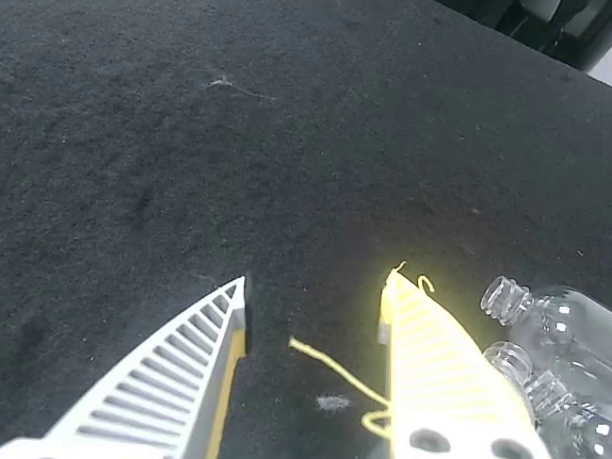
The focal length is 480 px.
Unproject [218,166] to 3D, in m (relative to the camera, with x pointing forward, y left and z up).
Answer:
(0.251, 0.046, 0.033)

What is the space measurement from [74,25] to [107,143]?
0.10m

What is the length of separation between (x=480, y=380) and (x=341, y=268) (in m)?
0.14

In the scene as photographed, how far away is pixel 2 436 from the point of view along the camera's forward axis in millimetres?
165

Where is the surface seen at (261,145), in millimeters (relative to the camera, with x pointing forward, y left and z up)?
(266, 24, 47)

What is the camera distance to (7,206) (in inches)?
8.36

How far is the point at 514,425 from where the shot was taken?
83mm

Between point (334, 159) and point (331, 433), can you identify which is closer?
point (331, 433)

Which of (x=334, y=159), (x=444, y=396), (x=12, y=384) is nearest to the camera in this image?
(x=444, y=396)

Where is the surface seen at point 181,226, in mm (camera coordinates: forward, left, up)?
(227, 58, 2)

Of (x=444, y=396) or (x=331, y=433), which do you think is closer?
(x=444, y=396)

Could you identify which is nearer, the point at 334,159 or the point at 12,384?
the point at 12,384

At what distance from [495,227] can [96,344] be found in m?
0.21

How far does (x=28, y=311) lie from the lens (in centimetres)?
19.0

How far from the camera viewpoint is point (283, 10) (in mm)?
344

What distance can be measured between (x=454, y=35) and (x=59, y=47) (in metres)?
0.28

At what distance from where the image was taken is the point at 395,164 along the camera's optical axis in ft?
0.92

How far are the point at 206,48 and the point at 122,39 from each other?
0.162 feet

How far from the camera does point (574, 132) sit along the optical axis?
34.3cm

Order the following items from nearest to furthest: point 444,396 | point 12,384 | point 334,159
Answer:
1. point 444,396
2. point 12,384
3. point 334,159

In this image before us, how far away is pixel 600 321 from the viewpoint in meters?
0.19

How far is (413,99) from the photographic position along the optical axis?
32.0cm
